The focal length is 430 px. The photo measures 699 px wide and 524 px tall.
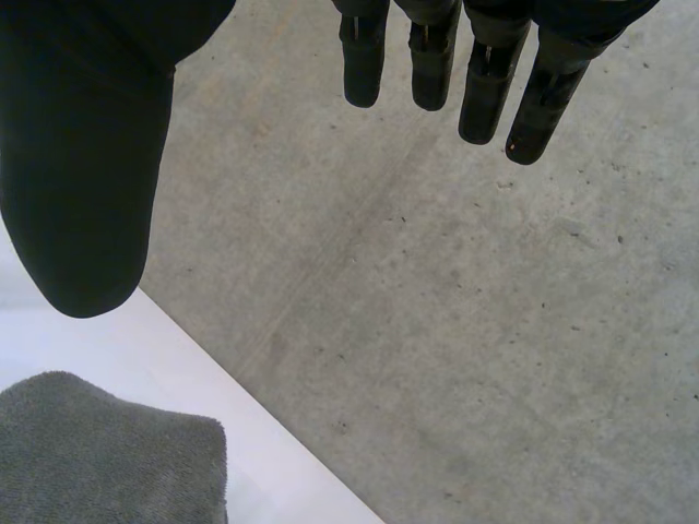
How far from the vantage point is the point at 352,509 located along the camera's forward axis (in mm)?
695

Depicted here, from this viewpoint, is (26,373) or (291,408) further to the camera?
(291,408)

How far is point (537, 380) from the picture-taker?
675 mm

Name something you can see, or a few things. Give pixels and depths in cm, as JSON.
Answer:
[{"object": "towel", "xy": [104, 459], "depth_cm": 39.6}]

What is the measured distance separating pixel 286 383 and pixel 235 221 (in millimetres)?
324

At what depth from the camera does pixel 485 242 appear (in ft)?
2.330

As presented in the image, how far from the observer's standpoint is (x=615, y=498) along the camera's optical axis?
635 mm

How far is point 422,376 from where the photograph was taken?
72.2cm

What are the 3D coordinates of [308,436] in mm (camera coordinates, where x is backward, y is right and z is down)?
(-767, -66, 318)

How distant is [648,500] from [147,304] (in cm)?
90.5

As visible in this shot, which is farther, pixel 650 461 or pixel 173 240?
pixel 173 240

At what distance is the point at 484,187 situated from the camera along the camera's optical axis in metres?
0.716

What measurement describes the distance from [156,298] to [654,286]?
2.889 feet

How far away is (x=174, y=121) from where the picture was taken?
89.4 cm

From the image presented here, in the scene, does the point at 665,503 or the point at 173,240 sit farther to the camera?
the point at 173,240

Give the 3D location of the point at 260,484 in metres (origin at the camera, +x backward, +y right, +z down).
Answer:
(-0.631, -0.126, 0.333)

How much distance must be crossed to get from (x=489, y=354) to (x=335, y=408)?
281mm

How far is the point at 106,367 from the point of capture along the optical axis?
2.047ft
